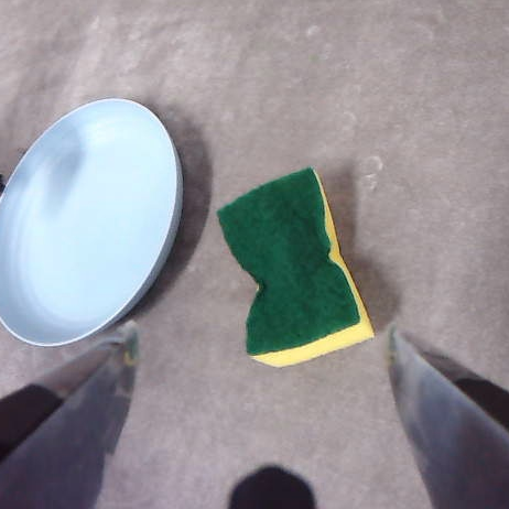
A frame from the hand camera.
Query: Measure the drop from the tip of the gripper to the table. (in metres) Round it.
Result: Around 0.15 m.
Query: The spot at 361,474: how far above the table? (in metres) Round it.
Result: Around 0.00 m.
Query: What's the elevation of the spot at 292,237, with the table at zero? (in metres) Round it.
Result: Around 0.03 m.
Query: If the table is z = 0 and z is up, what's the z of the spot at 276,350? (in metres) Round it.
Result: Around 0.03 m.
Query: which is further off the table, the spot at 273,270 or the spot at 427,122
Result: The spot at 273,270.
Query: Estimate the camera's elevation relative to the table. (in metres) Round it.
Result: Around 0.27 m.
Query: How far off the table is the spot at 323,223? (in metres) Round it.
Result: Around 0.02 m.
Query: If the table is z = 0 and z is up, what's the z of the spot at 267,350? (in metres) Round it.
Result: Around 0.03 m.
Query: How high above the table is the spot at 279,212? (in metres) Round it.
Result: Around 0.04 m.
